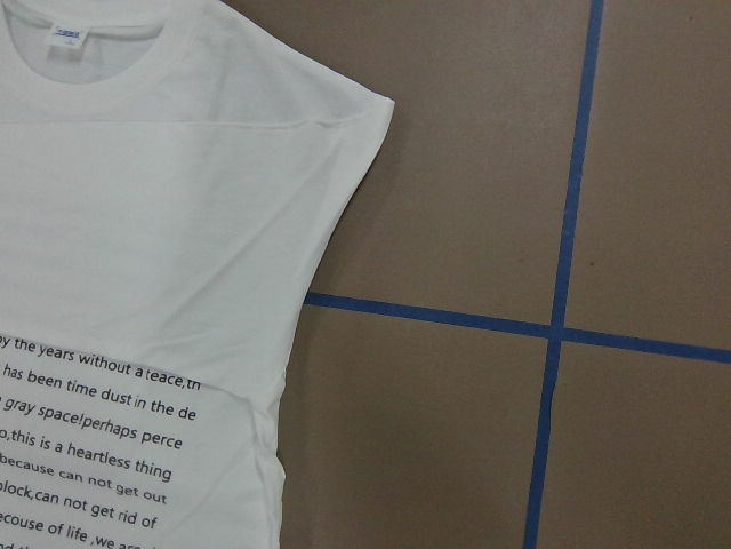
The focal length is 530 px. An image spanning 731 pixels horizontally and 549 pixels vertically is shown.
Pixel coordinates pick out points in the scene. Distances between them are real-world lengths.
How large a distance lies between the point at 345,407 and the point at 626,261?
0.245m

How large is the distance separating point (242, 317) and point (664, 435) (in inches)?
13.12

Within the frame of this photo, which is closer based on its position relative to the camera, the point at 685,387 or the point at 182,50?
the point at 685,387

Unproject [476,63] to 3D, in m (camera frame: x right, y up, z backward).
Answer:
(0.089, 0.169, -0.426)

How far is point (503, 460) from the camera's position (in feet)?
1.316

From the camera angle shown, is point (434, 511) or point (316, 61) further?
point (316, 61)

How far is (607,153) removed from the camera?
41.6cm

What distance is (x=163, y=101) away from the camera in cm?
43.2

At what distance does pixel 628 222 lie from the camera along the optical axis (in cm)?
41.1

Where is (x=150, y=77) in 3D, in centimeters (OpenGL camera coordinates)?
(-17.8, 16.1, -43.5)

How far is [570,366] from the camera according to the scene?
0.405m

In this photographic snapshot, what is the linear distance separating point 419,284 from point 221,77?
234mm

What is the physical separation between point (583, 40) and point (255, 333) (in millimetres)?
350

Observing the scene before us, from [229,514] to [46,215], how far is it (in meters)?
0.278

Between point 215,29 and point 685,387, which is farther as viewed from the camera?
point 215,29

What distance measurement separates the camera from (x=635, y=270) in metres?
0.408

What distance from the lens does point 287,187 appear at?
16.51 inches

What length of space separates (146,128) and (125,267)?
0.374 ft

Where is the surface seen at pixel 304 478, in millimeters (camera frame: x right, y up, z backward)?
(-48, -158, -406)

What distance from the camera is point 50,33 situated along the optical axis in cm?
44.0

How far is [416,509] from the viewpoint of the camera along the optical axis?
0.401 meters
